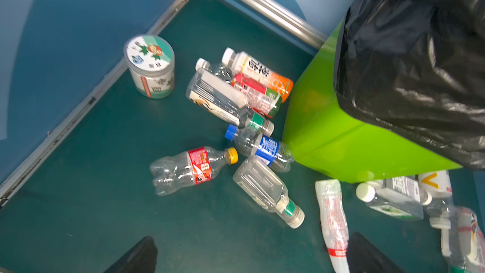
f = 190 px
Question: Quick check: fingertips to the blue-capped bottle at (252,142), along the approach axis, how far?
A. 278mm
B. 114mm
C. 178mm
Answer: A. 278mm

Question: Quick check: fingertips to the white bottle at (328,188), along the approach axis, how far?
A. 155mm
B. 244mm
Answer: B. 244mm

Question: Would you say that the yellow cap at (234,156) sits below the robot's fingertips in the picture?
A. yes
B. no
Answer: B. no

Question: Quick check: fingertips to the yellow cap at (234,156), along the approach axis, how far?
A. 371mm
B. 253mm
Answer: B. 253mm

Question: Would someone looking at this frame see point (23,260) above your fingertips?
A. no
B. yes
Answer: A. no

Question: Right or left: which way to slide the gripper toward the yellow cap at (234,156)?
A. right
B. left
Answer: B. left

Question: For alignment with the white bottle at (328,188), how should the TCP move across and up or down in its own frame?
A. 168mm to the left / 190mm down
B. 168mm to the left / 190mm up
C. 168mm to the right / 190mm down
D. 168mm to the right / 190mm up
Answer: C. 168mm to the right / 190mm down

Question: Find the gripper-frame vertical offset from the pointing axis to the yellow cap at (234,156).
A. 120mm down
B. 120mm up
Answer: A. 120mm down

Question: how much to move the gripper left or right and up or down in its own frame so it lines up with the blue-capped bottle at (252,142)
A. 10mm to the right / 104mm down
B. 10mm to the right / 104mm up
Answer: A. 10mm to the right / 104mm down

